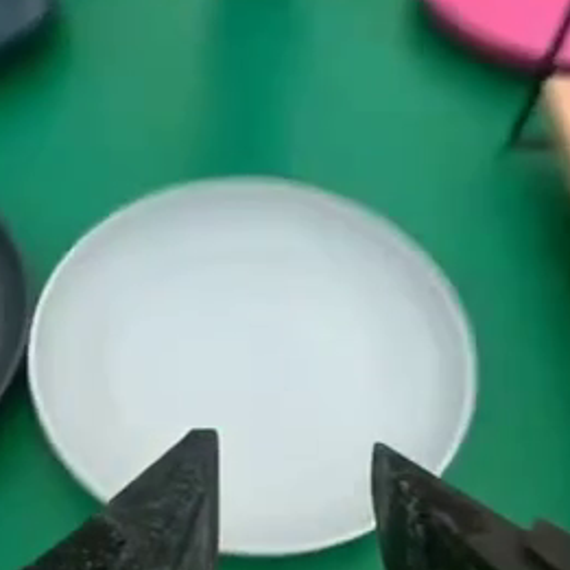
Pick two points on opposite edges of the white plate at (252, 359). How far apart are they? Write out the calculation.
Real size ≈ 18.9 cm
Edge pixels: (51, 276), (457, 449)
Apparent size = √((457 − 51)² + (449 − 276)²) = 441 px
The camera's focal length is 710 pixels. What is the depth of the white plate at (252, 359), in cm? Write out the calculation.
Depth = focal length × real size / apparent size = 710 × 18.9 / 441 = 30.4 cm
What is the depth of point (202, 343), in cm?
32.9
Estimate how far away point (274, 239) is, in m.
0.359
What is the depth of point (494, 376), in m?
0.332
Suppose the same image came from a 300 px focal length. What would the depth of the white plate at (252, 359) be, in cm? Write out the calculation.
Depth = focal length × real size / apparent size = 300 × 18.9 / 441 = 12.9 cm
